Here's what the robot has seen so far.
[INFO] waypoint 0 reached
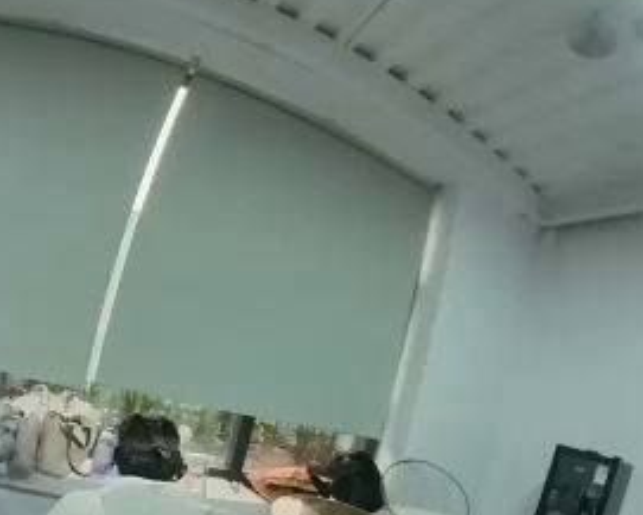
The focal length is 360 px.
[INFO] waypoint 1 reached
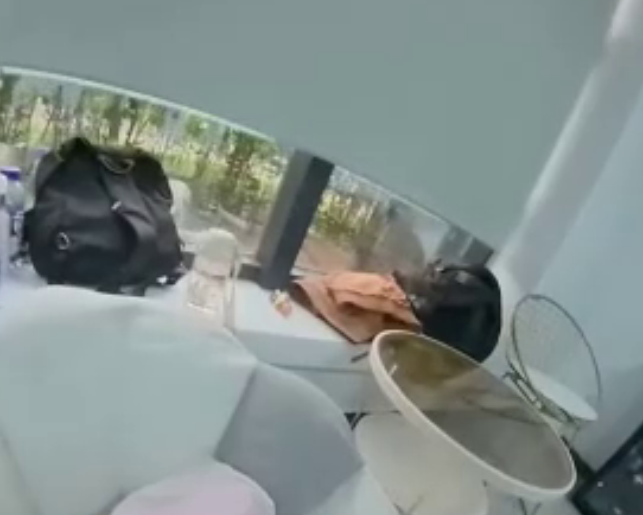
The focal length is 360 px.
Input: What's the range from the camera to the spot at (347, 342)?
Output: approx. 0.96 metres
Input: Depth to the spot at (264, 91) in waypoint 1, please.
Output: approx. 0.81 metres
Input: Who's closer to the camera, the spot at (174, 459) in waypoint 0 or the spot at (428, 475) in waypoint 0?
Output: the spot at (174, 459) in waypoint 0
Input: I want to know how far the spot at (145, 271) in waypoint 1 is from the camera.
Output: approx. 0.73 metres
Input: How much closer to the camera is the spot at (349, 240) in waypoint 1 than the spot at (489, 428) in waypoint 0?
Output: 0.85 metres
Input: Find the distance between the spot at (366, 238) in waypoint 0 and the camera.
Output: approx. 2.30 metres
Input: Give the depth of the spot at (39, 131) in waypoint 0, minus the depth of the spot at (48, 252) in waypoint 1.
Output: 0.93 metres
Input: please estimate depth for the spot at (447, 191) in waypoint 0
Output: approx. 2.62 metres
